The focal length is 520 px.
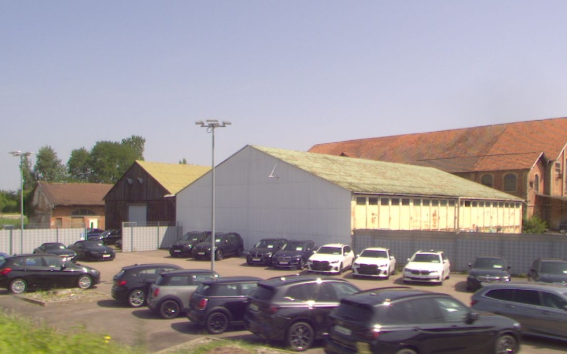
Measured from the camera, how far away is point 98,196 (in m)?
66.9

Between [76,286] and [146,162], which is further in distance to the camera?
[146,162]

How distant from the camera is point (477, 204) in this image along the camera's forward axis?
4673cm

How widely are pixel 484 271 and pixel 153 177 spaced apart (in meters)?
35.7

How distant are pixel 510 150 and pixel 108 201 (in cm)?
4820

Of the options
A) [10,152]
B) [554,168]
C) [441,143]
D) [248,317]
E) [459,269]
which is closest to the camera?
[248,317]

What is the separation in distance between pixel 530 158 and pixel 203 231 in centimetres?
3630

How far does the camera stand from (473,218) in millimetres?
46053

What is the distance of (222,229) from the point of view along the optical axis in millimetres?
43091

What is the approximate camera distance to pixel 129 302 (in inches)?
716

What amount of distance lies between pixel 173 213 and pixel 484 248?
94.5ft

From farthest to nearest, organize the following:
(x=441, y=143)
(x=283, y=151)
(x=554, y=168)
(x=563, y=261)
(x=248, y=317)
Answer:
(x=441, y=143) > (x=554, y=168) > (x=283, y=151) > (x=563, y=261) > (x=248, y=317)

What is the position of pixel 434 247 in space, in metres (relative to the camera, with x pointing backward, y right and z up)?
(-31.00, 9.07, -4.13)

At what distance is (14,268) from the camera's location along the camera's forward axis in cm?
2114

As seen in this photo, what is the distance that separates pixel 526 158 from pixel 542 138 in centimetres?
888

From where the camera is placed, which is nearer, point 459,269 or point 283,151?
point 459,269

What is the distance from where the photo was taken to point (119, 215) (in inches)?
2199

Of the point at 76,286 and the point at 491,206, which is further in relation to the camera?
the point at 491,206

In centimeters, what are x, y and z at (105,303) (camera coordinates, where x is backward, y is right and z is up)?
(-1889, -665, -454)

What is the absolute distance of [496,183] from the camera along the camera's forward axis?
189 ft

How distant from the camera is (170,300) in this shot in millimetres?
16219

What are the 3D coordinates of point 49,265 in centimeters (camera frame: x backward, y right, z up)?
(-2203, -1010, -370)

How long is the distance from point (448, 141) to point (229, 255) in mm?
45796
